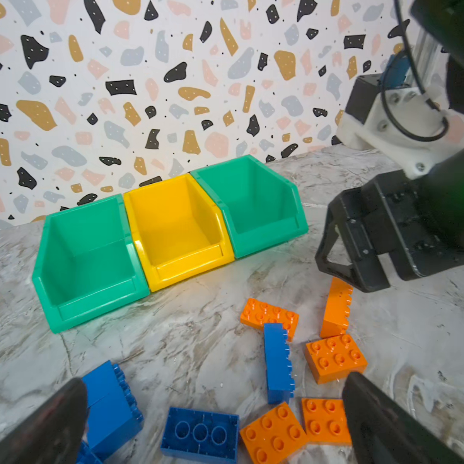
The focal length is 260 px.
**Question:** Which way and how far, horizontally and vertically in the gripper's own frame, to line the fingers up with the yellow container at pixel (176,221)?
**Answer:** Shift 2.8 inches left and 3.9 inches down.

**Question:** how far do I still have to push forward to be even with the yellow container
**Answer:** About 15.1 inches.

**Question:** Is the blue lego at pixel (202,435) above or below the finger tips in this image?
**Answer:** In the image, the blue lego at pixel (202,435) is below the finger tips.

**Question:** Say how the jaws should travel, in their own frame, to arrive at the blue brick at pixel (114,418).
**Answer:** The hand-frame displacement from the fingertips to the blue brick at pixel (114,418) is 3.4 inches left, 5.5 inches down and 2.9 inches forward.

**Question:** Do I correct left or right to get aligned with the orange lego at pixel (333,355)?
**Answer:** The orange lego at pixel (333,355)? right.

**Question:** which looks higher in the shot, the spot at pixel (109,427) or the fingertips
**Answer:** The fingertips are higher in the shot.

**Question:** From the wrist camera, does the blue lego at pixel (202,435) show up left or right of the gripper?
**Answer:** Left, I think.

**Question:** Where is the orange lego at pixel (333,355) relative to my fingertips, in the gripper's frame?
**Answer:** Move the gripper 4.6 inches right, 4.7 inches down and 4.6 inches forward.

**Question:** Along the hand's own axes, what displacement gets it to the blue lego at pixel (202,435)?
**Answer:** The TCP reaches the blue lego at pixel (202,435) after a tool-frame translation of 0.4 inches left, 6.0 inches down and 2.6 inches forward.

